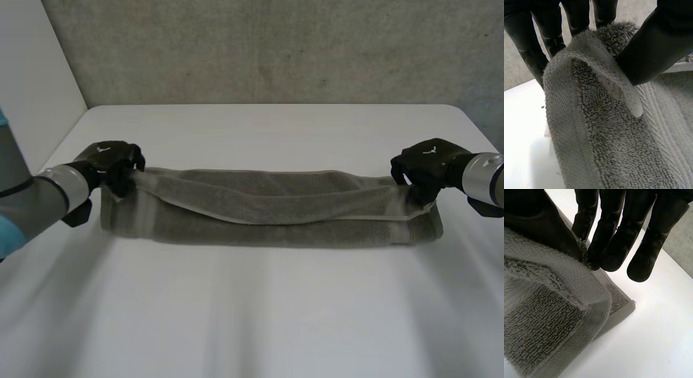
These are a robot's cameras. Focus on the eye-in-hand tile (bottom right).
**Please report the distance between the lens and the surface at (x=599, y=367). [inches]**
That's 7.5 in.

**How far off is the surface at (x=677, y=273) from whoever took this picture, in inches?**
19.8 in or so.

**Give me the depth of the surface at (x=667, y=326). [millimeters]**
Estimated at 306 mm.

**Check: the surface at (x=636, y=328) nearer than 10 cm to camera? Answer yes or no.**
No

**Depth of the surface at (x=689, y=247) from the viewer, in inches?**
Somewhere near 20.8 in.

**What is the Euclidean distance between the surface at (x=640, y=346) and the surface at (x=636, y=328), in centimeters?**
About 3.0 cm, straight-line.

